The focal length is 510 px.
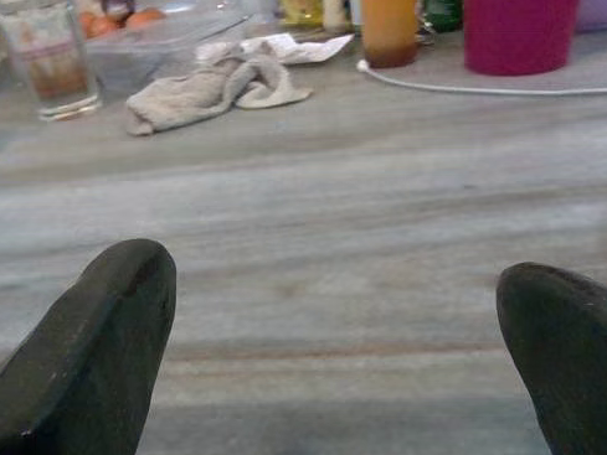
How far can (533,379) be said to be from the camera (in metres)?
0.089

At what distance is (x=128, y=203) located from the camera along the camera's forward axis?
302 mm

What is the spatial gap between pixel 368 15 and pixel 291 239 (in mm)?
289

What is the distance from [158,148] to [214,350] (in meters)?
0.225

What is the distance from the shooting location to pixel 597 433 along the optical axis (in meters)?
0.069

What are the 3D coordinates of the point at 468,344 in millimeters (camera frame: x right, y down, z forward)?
(57, 40, 172)

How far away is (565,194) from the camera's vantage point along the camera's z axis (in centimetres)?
24.0

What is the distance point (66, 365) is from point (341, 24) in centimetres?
59.9

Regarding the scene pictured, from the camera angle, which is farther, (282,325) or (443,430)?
(282,325)

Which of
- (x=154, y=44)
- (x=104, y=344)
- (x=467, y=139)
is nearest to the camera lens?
(x=104, y=344)

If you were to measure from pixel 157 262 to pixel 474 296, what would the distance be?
0.136m

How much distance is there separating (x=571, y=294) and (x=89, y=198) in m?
0.298

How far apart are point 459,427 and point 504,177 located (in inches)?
6.13

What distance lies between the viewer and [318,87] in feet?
1.437

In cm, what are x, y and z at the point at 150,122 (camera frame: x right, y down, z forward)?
(-12.1, -8.3, 40.4)

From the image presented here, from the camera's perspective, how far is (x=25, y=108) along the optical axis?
1.720 feet

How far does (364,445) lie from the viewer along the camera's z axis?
5.73 inches

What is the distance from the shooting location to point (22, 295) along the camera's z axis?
23.8 centimetres

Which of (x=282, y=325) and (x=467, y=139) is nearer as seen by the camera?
(x=282, y=325)

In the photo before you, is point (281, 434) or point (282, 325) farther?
point (282, 325)

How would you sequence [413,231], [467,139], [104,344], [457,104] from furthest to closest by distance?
1. [457,104]
2. [467,139]
3. [413,231]
4. [104,344]

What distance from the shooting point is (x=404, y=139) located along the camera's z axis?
12.63 inches

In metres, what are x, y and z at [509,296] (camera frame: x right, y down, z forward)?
(0.039, 0.013, 0.095)
